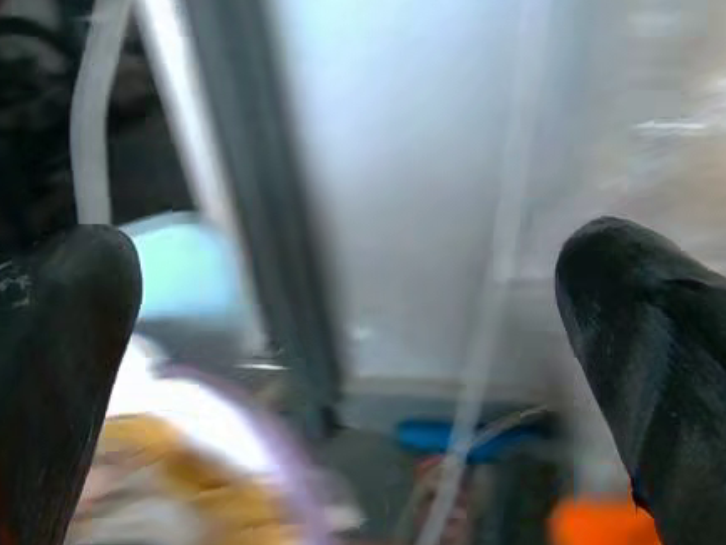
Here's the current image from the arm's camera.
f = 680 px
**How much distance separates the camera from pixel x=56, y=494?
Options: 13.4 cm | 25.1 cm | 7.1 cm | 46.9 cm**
7.1 cm

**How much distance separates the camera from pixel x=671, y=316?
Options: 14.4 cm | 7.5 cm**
7.5 cm

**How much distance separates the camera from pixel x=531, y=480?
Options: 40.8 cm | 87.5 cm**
87.5 cm

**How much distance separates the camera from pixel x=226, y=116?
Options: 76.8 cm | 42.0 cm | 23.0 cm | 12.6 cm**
76.8 cm

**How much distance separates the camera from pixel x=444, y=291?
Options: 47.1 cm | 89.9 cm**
89.9 cm

